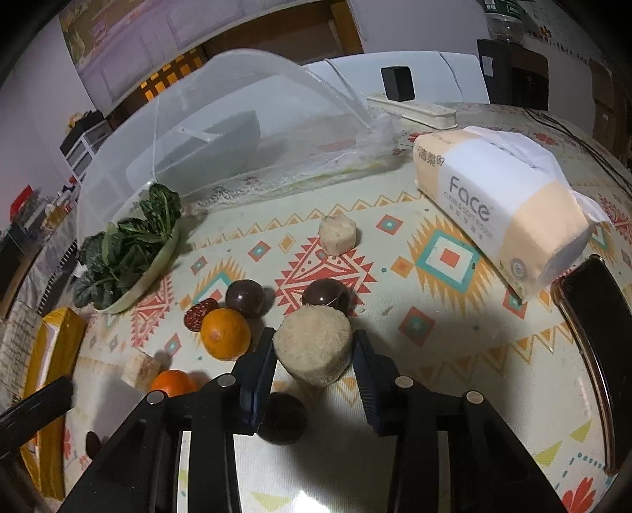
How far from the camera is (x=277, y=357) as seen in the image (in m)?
0.110

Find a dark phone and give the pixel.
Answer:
(597,336)

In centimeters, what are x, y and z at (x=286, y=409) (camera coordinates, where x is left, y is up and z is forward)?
(1.2, -6.4, 10.1)

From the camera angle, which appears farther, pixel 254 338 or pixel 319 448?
pixel 254 338

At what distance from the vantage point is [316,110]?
214mm

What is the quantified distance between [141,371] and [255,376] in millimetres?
122

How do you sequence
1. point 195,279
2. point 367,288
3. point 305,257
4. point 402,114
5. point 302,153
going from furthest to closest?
point 402,114 > point 302,153 > point 195,279 > point 305,257 > point 367,288

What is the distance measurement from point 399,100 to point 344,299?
38.6 cm

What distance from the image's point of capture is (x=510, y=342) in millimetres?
101

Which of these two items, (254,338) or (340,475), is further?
(254,338)

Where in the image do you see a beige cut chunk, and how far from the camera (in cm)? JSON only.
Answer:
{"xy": [314, 349], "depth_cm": 10.3}

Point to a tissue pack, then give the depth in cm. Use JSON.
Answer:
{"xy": [502, 205], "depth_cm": 9.9}

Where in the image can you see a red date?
[200, 314]

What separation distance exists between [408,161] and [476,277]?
0.166m

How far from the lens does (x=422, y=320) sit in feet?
0.426

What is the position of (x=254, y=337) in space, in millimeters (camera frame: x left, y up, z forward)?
(39, -44, 157)

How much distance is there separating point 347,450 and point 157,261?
24.8cm

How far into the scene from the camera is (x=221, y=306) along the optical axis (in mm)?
184

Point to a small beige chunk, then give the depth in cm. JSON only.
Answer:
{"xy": [338, 234], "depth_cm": 17.2}

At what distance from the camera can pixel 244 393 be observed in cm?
7.4

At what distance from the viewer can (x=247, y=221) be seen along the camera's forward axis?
0.250 m

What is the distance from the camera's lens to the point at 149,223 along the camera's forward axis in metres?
0.228
